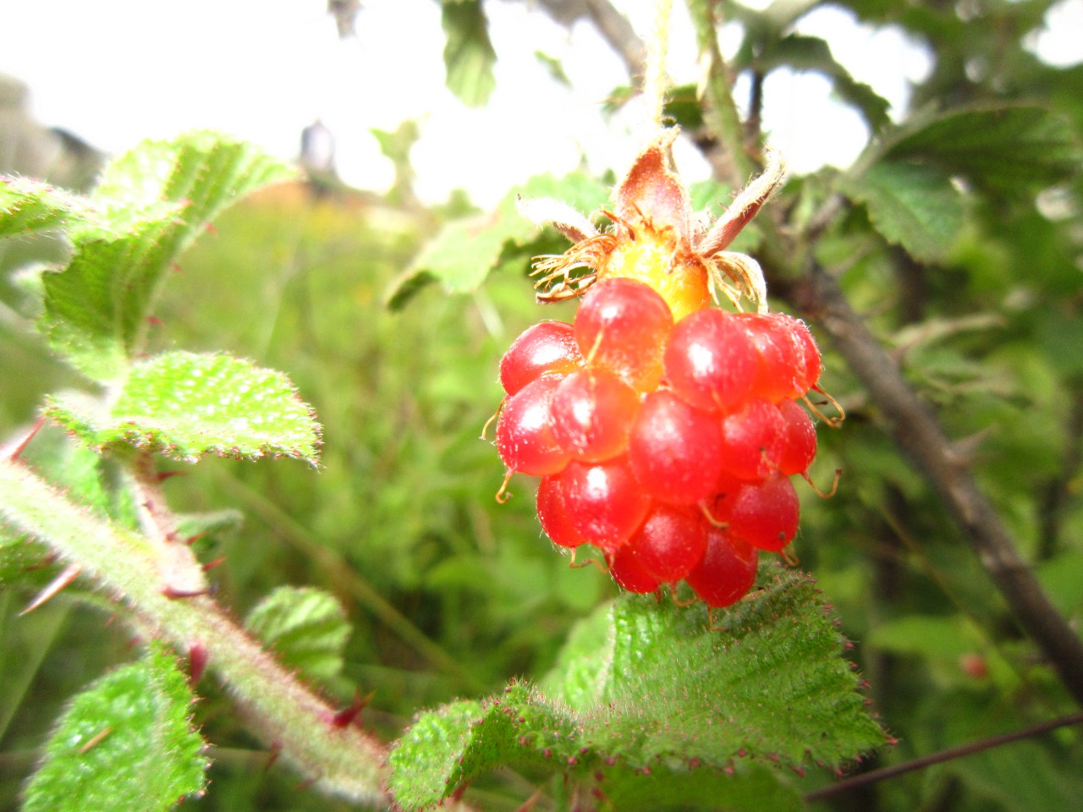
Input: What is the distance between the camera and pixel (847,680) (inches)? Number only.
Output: 1.6
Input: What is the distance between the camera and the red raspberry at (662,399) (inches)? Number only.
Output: 1.5
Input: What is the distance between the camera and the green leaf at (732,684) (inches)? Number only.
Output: 1.7
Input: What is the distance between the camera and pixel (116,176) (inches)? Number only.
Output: 1.9
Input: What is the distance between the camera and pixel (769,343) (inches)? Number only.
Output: 1.5
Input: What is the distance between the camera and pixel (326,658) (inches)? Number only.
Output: 2.2
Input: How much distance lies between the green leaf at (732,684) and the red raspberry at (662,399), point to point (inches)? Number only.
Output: 0.6
